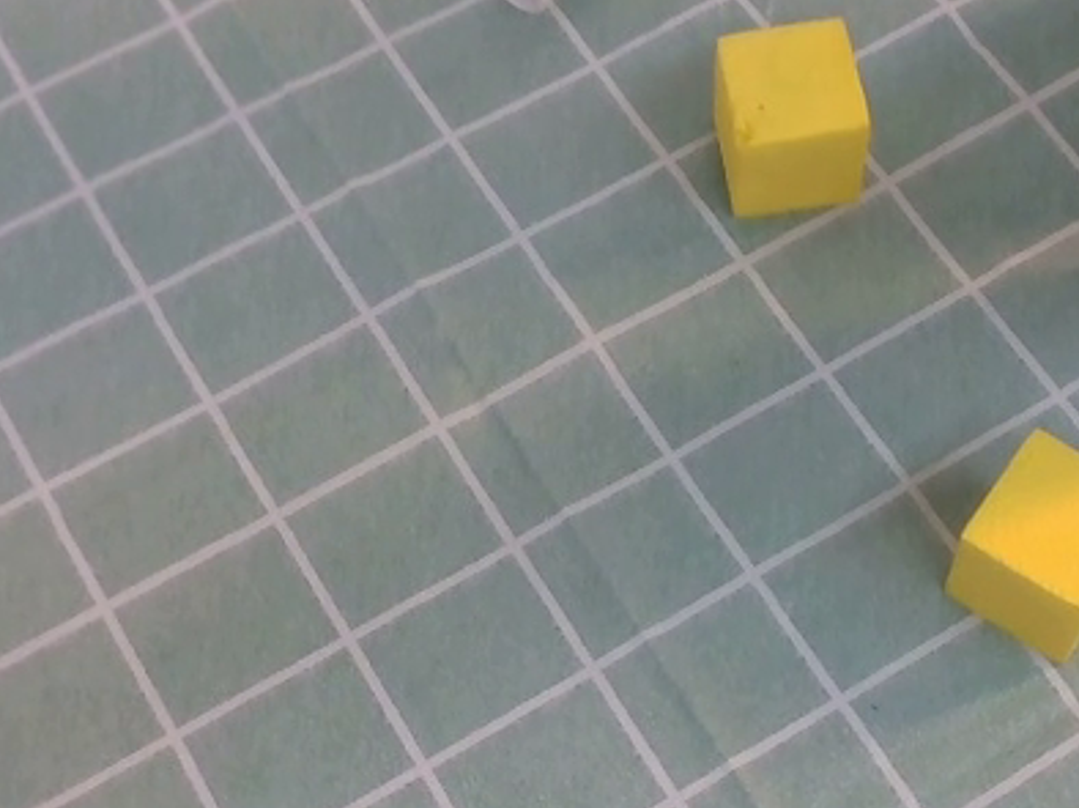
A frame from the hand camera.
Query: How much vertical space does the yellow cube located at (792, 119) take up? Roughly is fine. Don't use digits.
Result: four centimetres
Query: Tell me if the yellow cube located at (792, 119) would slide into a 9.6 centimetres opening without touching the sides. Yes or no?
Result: yes
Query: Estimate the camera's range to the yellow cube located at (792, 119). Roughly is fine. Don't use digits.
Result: forty-three centimetres
